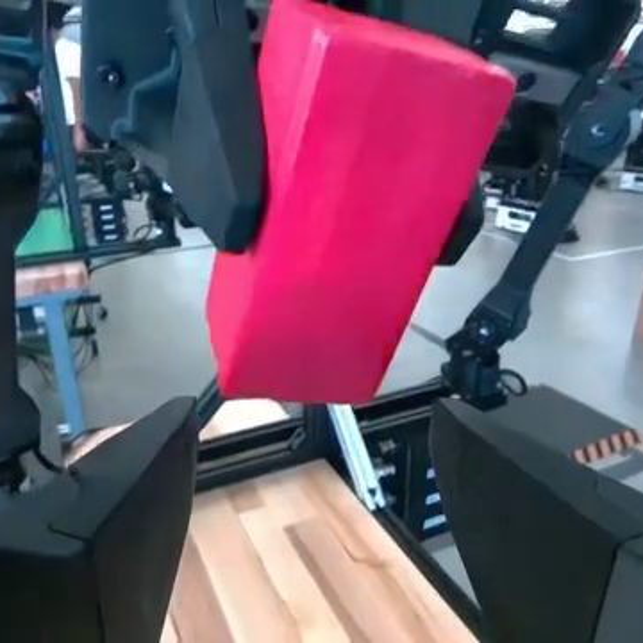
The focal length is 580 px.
Find the depth of the red block. Round it.
9 centimeters
With depth held fixed, what translation aligns the gripper with the red block? Round it.
right by 1 centimeter, up by 6 centimeters
